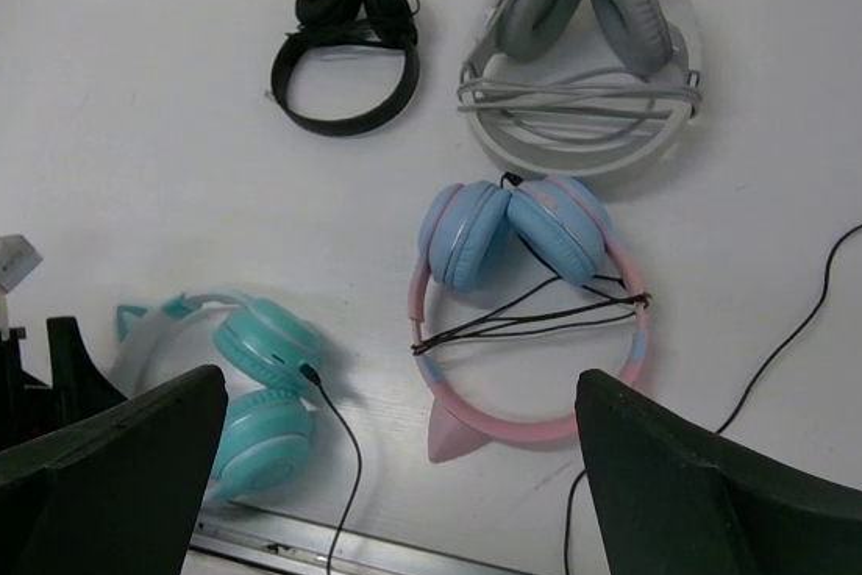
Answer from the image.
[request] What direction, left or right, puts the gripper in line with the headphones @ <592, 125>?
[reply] Right
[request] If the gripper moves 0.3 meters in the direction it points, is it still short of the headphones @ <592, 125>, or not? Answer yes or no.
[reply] Yes
